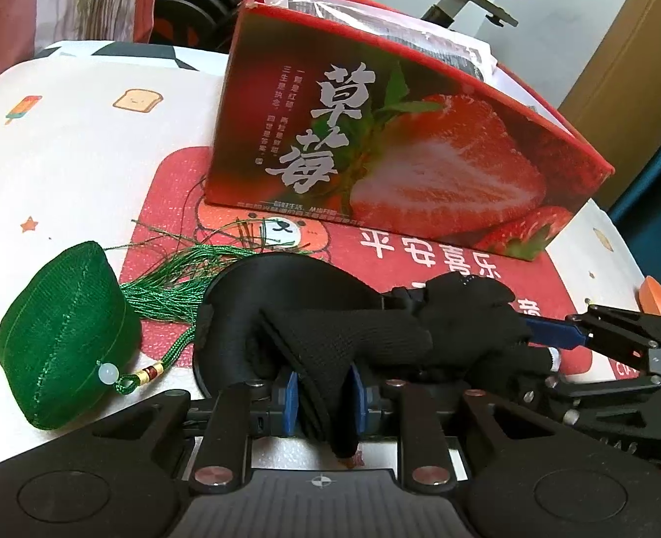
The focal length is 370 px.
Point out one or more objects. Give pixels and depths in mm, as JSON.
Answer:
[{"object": "glossy white bead", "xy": [108, 372], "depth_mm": 106}, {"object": "black knit glove", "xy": [354, 332], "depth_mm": 142}, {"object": "black eye mask", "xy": [290, 273], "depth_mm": 168}]

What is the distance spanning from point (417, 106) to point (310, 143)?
2.47 inches

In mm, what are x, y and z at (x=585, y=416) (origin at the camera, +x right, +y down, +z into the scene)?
(117, 66, 129)

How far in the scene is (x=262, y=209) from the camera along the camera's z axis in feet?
0.751

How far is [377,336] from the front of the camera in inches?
5.76

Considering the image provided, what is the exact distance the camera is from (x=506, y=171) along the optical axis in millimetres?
226

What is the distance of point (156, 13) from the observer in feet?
2.042

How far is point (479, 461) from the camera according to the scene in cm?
6.7

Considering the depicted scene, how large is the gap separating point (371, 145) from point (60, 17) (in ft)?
1.521

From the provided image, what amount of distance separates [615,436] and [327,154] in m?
0.214

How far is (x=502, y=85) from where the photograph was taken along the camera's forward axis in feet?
1.170

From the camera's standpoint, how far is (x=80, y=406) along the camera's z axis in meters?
0.101

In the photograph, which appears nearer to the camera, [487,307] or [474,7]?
[487,307]

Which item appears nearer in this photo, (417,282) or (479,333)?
(479,333)

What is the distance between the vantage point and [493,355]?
165mm

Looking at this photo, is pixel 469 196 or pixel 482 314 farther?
pixel 469 196

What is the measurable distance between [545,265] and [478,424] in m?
0.323

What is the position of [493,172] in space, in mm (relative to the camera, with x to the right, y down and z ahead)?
(110, -65, 226)
